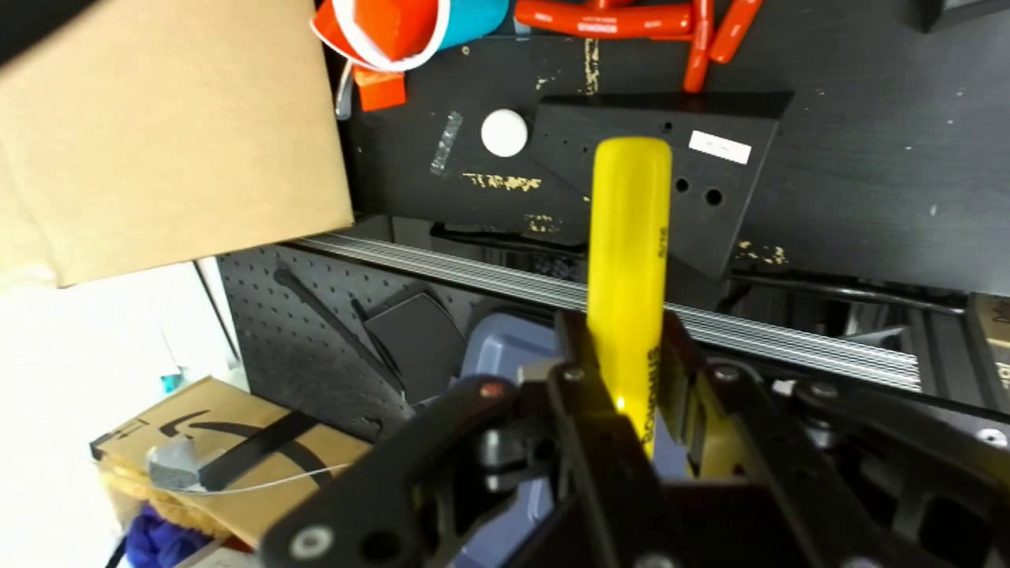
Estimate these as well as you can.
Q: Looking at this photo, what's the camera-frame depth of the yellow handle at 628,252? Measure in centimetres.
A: 14.5 centimetres
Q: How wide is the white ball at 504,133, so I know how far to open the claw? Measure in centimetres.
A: 4.1 centimetres
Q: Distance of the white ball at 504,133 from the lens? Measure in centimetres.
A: 50.0 centimetres
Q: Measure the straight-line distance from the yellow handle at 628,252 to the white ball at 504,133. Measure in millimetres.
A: 377 millimetres
